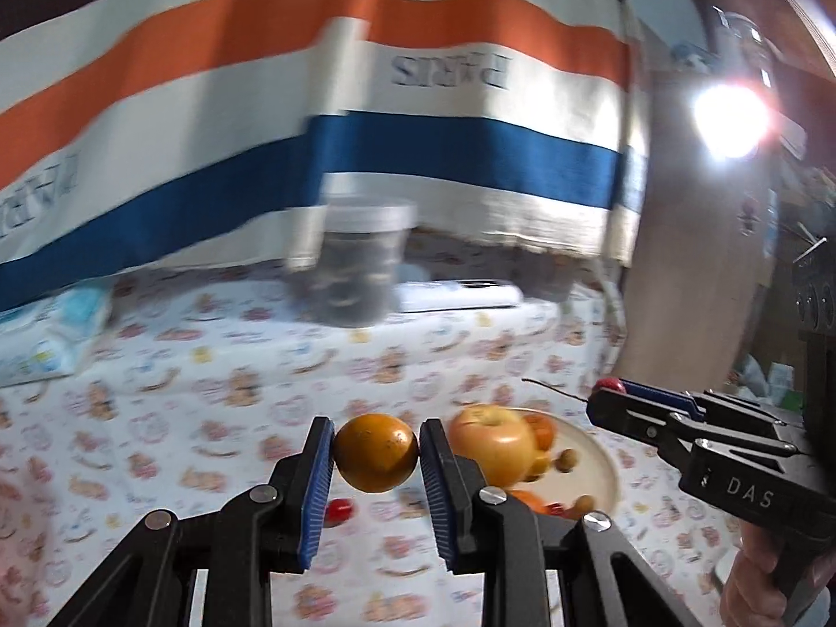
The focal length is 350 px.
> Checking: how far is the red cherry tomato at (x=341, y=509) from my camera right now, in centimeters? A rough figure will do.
about 28 cm
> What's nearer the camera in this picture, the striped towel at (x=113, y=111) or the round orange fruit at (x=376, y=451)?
the round orange fruit
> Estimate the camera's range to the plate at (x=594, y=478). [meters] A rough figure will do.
about 0.31 m
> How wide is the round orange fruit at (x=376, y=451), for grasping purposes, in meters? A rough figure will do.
about 0.03 m
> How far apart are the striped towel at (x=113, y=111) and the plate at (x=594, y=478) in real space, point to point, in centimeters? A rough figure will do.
about 55 cm
